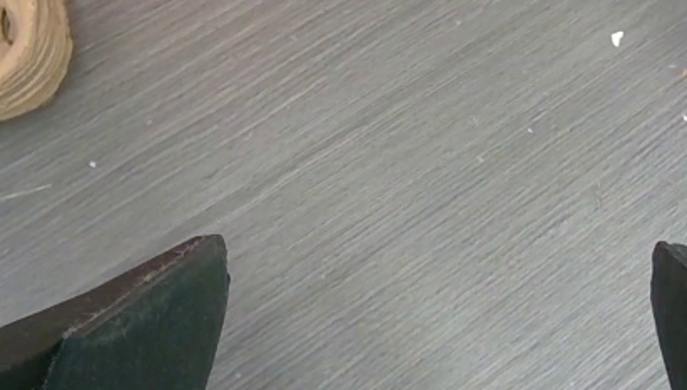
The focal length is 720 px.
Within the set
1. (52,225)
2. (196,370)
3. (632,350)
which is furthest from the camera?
(52,225)

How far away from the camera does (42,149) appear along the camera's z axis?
0.412 meters

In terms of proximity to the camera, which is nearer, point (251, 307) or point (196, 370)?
point (196, 370)

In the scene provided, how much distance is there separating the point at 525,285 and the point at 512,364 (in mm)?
42

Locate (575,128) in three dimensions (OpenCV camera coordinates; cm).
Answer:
(13.6, -3.9, 40.5)

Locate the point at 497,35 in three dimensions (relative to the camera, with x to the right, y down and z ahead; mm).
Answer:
(92, -95, 420)

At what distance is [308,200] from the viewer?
1.313 ft

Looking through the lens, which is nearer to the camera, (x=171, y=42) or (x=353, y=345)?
(x=353, y=345)

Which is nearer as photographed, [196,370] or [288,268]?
[196,370]

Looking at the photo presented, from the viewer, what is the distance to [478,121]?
40.7cm

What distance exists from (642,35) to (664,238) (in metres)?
0.126

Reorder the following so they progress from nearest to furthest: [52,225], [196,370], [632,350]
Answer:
[196,370], [632,350], [52,225]

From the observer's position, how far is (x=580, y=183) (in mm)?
397

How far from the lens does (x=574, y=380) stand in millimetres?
372

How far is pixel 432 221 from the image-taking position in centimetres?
39.5

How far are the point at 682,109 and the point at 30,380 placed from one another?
0.403m

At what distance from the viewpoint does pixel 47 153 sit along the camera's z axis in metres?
0.411

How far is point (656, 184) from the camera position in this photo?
0.394 metres

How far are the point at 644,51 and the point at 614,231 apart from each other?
0.115m

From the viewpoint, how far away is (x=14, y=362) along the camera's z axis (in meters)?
0.087

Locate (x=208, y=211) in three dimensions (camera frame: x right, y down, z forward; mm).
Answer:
(-70, 8, 400)

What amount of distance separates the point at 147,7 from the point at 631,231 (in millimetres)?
304

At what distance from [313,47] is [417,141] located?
0.082m
